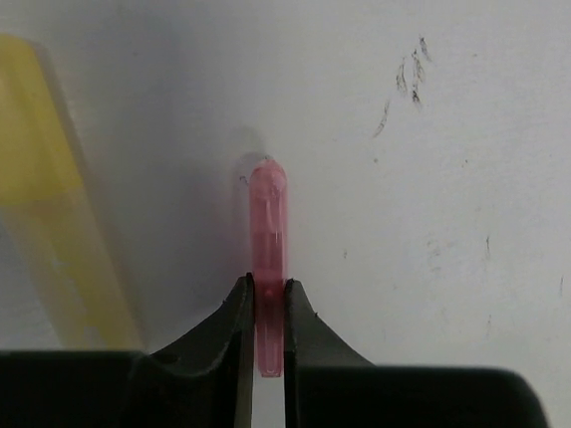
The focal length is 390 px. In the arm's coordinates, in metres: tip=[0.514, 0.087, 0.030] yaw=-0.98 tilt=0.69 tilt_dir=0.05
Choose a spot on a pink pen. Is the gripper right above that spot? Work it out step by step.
Pink pen: at (267, 233)
Where the gripper would land: (274, 287)
Error right in the image ≈ -0.001 m
Error up in the image ≈ 0.021 m
Image right, in the arm's axes = (cos(yaw), sin(yaw)) = (cos(-0.98), sin(-0.98)) = (0.557, -0.830)
Image up, in the arm's axes = (-sin(yaw), cos(yaw)) = (0.830, 0.557)
Move = error right × image right + error up × image up = -0.001 × (0.557, -0.830) + 0.021 × (0.830, 0.557) = (0.017, 0.013) m
Goal = tip + move = (0.514, 0.087) + (0.017, 0.013) = (0.531, 0.100) m
Distance to move = √(0.017² + 0.013²) = 0.021 m
Lined up (within 0.02 m)? 0.021 ≥ 0.02, so no
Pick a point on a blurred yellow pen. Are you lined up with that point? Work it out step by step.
Blurred yellow pen: at (43, 199)
Where the gripper would land: (274, 287)
Error right in the image ≈ -0.070 m
Error up in the image ≈ 0.039 m
Image right, in the arm's axes = (cos(yaw), sin(yaw)) = (cos(-0.98), sin(-0.98)) = (0.557, -0.830)
Image up, in the arm's axes = (-sin(yaw), cos(yaw)) = (0.830, 0.557)
Move = error right × image right + error up × image up = -0.070 × (0.557, -0.830) + 0.039 × (0.830, 0.557) = (-0.007, 0.080) m
Goal = tip + move = (0.514, 0.087) + (-0.007, 0.080) = (0.507, 0.167) m
Distance to move = √((-0.007)² + 0.080²) = 0.080 m
Lined up (within 0.02 m)? 0.080 ≥ 0.02, so no
